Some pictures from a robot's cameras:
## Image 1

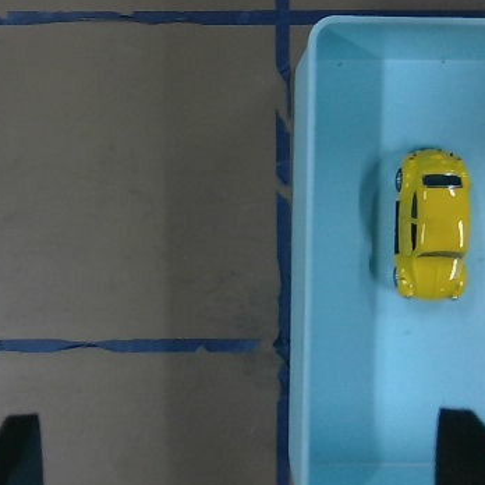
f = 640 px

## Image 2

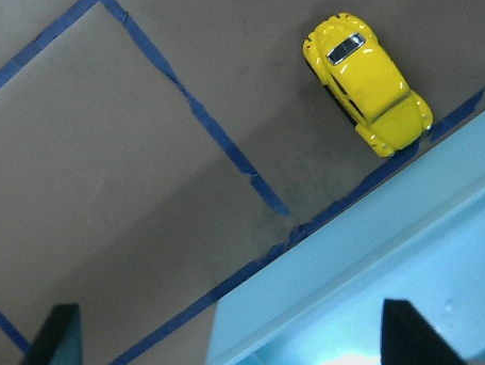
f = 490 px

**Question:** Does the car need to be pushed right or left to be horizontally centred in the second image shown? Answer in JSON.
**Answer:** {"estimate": "left"}

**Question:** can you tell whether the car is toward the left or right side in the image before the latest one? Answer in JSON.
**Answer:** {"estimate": "right"}

